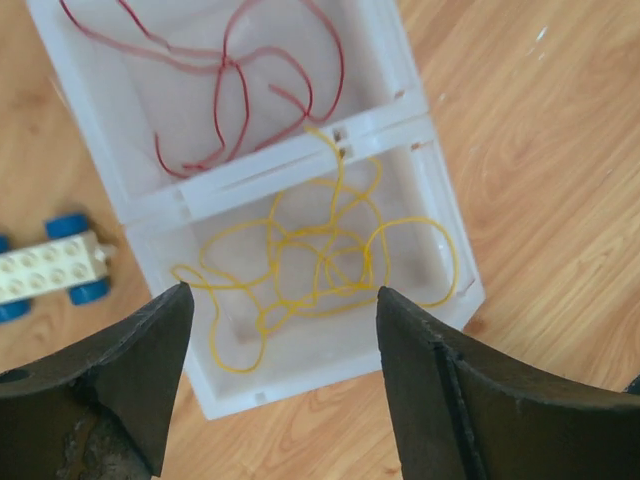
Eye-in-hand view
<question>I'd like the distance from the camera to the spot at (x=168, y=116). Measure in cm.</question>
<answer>28.3</answer>
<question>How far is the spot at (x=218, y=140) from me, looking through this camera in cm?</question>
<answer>28.6</answer>
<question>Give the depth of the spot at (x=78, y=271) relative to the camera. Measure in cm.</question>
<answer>27.8</answer>
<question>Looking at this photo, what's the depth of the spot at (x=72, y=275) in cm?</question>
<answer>27.8</answer>
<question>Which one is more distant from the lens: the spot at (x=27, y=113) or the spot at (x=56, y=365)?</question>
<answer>spot at (x=27, y=113)</answer>
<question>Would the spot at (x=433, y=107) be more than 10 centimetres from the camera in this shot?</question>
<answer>yep</answer>
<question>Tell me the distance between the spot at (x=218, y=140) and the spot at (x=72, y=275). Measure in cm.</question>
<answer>13.4</answer>
